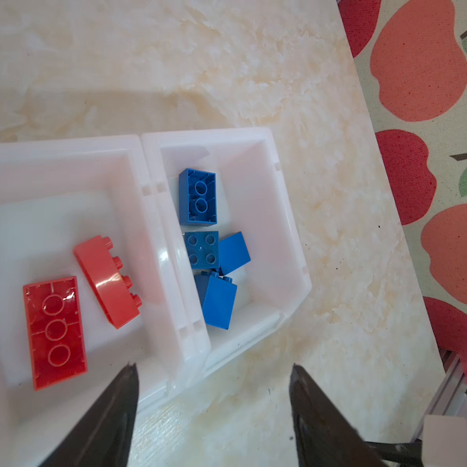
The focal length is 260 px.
**Question:** tool tip to the small blue lego at (197, 205), distance please
a: 18.2cm
b: 30.9cm
c: 52.6cm
**Answer:** a

**Question:** Does the blue brick at (233, 248) lie closer than 40cm to the tips of the claw?
a: No
b: Yes
**Answer:** b

